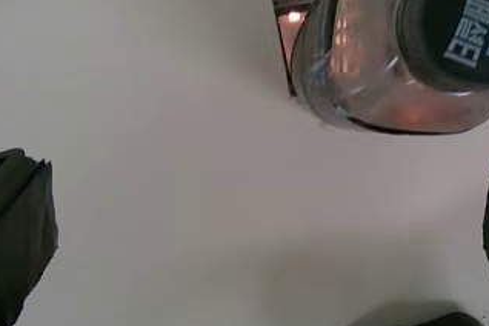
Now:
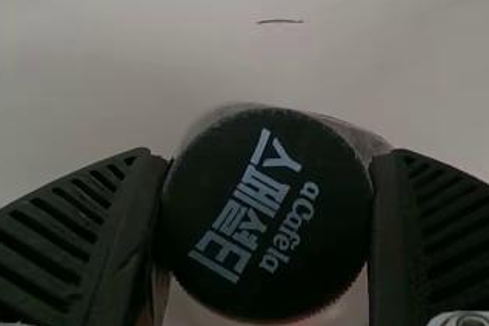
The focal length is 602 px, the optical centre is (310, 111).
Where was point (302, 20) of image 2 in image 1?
out of view
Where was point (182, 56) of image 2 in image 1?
out of view
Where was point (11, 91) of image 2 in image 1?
out of view
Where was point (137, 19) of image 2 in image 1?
out of view
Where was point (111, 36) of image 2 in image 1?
out of view
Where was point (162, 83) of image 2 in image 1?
out of view
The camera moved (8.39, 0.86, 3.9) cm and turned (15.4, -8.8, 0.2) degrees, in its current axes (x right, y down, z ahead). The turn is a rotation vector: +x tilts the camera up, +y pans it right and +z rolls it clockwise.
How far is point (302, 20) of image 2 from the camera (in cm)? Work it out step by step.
In image 1: out of view, so can't triangulate
Depth by eye ~ 30.9 cm
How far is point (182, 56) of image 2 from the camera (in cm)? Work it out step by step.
In image 1: out of view, so can't triangulate
Depth by eye ~ 30.1 cm
